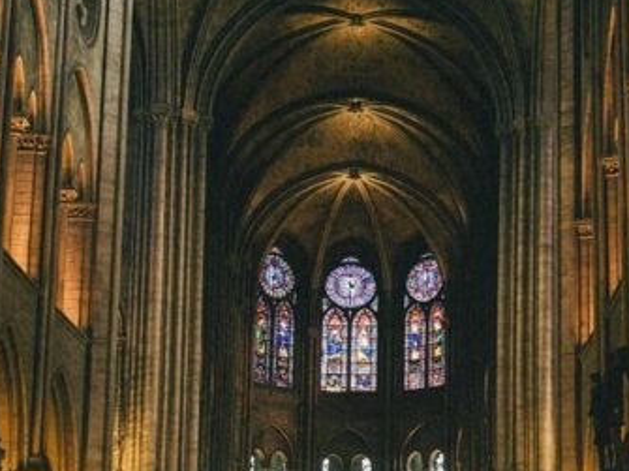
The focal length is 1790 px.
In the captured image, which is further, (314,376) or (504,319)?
(314,376)

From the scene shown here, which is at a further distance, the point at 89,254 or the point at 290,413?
the point at 290,413

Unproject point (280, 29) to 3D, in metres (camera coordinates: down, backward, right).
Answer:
(-5.97, -51.57, -0.98)

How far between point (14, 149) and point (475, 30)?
70.3 ft

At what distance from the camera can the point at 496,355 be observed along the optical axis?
49.8 m

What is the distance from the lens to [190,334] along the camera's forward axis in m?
48.3

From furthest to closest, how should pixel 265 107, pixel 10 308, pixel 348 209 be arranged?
pixel 348 209, pixel 265 107, pixel 10 308

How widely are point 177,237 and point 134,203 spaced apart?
2018 mm

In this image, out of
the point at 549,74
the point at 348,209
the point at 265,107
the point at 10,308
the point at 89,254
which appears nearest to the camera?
the point at 10,308

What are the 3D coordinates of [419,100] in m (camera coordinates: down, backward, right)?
(-4.30, -56.83, 3.35)

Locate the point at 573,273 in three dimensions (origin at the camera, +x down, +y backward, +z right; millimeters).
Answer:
(755, -36001, 5220)

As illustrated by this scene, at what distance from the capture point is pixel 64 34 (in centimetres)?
3177

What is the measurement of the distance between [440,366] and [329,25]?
24.5 m

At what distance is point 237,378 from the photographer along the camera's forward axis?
221 feet

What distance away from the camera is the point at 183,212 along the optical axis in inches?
1875

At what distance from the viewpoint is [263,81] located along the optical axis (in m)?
55.1

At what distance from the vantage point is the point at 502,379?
1843 inches

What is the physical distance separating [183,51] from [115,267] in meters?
12.7

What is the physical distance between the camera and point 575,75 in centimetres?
3577

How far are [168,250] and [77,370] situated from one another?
11623 mm

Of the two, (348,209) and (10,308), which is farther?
(348,209)

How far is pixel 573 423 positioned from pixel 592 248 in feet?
11.7

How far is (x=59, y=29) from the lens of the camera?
31.4 meters
